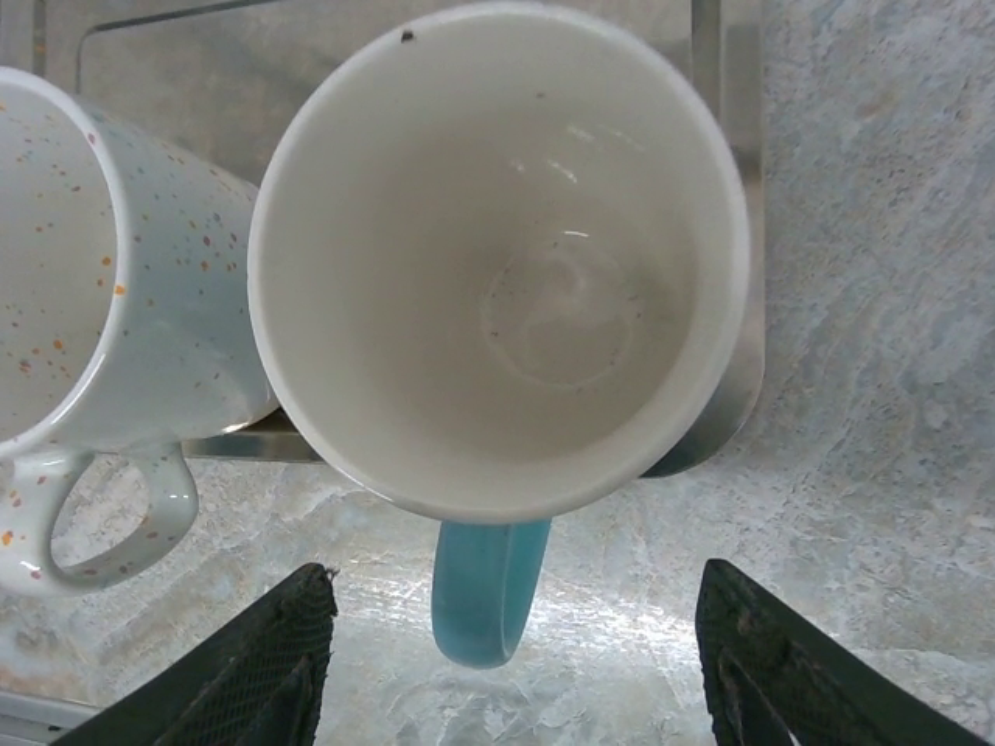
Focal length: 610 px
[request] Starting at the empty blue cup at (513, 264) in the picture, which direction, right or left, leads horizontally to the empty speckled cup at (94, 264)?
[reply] left
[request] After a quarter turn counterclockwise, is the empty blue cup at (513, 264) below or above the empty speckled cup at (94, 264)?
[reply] above
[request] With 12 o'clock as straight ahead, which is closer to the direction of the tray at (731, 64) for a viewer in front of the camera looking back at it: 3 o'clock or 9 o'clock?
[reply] 9 o'clock
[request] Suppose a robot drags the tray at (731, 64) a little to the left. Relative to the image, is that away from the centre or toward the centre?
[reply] toward the centre
